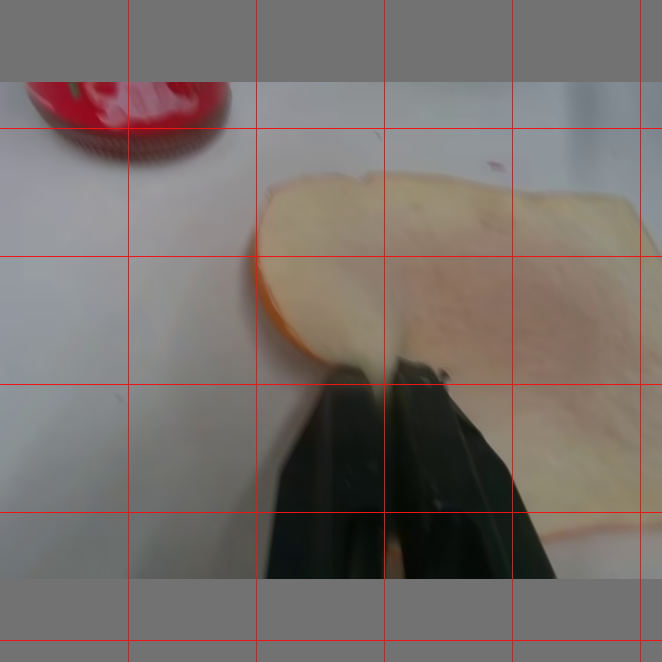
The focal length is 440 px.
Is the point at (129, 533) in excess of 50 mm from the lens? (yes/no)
Yes
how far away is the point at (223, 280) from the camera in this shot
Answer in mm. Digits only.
112
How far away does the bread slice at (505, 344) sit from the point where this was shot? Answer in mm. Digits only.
109
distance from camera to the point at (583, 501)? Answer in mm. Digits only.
92
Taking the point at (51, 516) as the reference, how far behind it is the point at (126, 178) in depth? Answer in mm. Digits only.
46
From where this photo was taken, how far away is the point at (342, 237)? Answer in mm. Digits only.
111
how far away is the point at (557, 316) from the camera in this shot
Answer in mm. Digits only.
115
